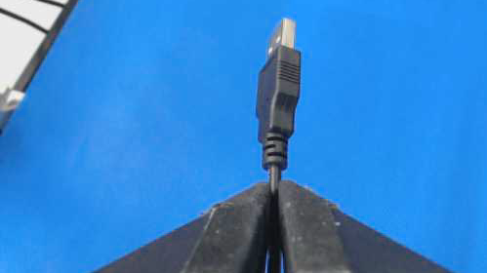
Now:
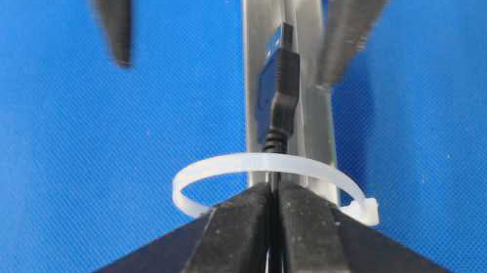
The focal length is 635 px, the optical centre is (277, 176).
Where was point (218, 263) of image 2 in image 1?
on the gripper
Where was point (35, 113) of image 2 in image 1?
[413, 170]
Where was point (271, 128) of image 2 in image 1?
moved
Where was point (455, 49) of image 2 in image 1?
out of view
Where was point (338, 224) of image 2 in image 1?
on the gripper
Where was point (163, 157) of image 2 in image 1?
out of view
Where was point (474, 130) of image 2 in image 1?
out of view
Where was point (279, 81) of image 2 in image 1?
moved
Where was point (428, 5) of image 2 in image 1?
out of view
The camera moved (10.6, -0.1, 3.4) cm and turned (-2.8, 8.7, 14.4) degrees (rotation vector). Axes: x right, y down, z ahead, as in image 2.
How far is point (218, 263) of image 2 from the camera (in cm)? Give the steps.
Same point in image 1: it moves with the camera, so can't triangulate
Depth by eye: about 9.8 cm
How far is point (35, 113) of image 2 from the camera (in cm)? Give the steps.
Same point in image 1: (413, 170)
Lens distortion: small
Corrected for the turn = (413, 170) rotated by (2.8, -8.7, -14.4) degrees = (306, 118)
Parallax in x = 306 - 35 = 271 px
Pixels from centre = 306 - 277 = 29 px
Depth = (focal length * move right - pixels from centre * move ahead) / parallax = (635 * 10.6 - 29 * 3.4) / 271 = (6731 - 98.6) / 271 = 6632.4 / 271 = 24.5 cm
